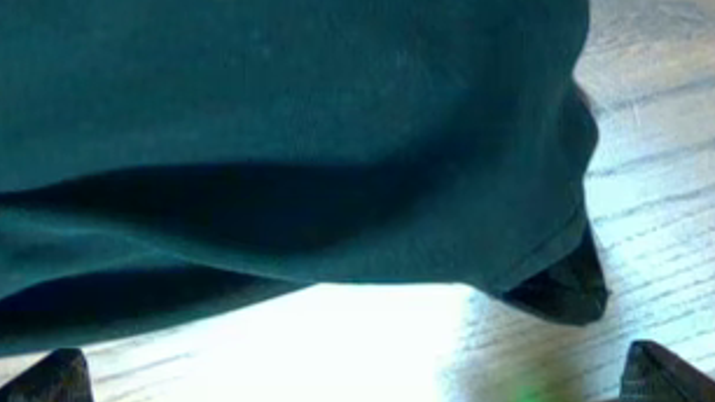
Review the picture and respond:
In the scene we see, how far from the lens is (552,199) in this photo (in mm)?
232

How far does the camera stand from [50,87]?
20.9 centimetres

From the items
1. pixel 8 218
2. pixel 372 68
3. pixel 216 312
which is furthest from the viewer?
pixel 216 312

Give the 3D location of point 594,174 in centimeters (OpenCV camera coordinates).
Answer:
(7.2, -0.9, 23.3)

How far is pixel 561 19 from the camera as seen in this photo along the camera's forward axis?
0.205 m

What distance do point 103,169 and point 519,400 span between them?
0.167 metres

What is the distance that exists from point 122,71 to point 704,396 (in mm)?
170

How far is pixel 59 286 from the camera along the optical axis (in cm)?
25.6

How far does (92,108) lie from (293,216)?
0.217ft

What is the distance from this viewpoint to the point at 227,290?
10.10 inches

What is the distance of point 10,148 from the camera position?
0.219 m

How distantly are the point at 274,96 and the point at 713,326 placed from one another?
16.8 centimetres

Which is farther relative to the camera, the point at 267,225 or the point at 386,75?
the point at 267,225

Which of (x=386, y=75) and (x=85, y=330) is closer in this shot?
(x=386, y=75)

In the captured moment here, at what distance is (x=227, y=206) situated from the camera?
0.231 m

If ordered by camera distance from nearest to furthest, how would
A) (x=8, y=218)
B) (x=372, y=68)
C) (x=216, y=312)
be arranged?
(x=372, y=68) → (x=8, y=218) → (x=216, y=312)

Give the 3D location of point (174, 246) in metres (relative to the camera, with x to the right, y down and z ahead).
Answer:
(-0.056, 0.014, 0.235)

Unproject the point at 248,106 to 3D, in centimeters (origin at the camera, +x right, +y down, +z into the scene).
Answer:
(-3.1, -2.7, 21.3)

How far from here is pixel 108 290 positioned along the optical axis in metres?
0.258

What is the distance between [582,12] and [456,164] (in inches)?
2.16

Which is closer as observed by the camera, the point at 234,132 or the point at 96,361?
the point at 234,132

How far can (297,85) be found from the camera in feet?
0.682

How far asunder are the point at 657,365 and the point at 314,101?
0.139 meters
